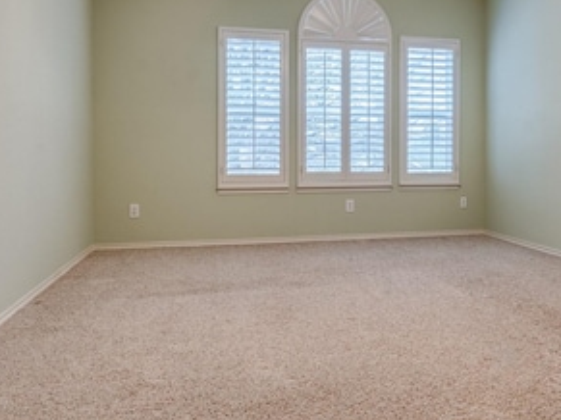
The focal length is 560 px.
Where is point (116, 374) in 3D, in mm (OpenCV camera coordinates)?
(-610, 629, 2389)

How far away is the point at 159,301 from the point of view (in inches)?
138

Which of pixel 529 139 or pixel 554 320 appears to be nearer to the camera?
pixel 554 320

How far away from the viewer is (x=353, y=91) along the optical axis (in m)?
5.39

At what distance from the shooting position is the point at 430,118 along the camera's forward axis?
550 centimetres

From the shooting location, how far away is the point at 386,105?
5.45m

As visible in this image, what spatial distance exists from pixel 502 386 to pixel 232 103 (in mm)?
3912

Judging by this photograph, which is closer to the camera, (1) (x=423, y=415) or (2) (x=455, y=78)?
(1) (x=423, y=415)

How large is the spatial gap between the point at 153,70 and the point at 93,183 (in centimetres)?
114

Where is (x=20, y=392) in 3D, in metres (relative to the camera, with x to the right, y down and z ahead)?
(-0.91, 0.64, 2.28)

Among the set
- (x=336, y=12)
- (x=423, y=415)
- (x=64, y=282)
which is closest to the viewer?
(x=423, y=415)

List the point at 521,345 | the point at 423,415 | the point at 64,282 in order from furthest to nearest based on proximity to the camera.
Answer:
the point at 64,282 > the point at 521,345 > the point at 423,415

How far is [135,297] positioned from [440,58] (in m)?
3.71

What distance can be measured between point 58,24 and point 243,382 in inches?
124

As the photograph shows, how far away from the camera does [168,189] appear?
538 cm

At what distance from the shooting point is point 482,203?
5.63 metres

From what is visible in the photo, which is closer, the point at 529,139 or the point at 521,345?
the point at 521,345

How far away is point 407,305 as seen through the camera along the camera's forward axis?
10.3ft

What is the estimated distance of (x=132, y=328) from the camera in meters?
3.00

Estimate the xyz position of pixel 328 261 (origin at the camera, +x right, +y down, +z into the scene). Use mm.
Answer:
(405, 391, 4458)

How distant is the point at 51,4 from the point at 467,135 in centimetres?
385

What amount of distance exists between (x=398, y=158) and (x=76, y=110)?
2.90 m

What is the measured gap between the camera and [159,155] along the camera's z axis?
536 centimetres
